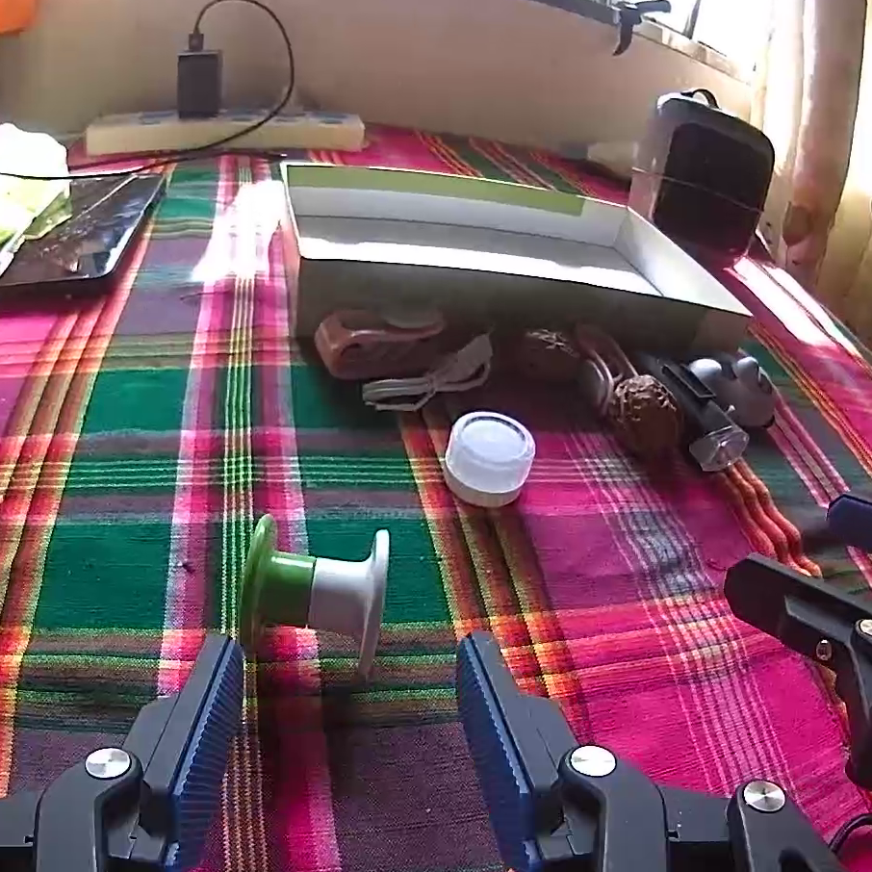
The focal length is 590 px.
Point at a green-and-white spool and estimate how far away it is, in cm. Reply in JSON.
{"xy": [318, 590], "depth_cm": 12.6}
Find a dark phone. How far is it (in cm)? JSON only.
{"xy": [77, 239], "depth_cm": 27.5}
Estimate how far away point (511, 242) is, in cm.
34.5
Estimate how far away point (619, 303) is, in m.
0.246
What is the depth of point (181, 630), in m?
0.144
